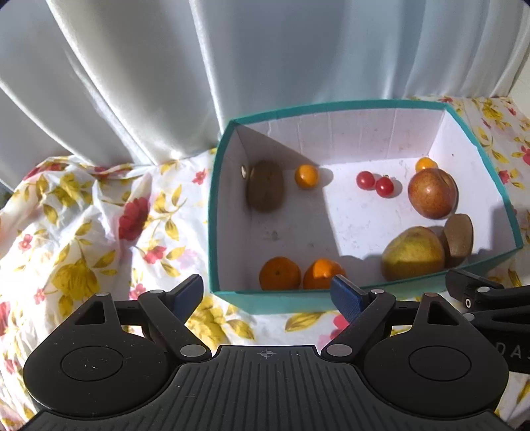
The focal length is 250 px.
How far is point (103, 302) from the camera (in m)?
0.079
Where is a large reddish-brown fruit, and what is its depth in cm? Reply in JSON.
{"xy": [433, 193], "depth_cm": 23.9}
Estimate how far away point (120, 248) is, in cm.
34.1
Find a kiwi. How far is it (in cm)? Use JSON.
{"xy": [265, 192], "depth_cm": 30.5}
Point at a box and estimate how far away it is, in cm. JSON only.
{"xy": [344, 223], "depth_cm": 29.7}
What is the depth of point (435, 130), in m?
0.270
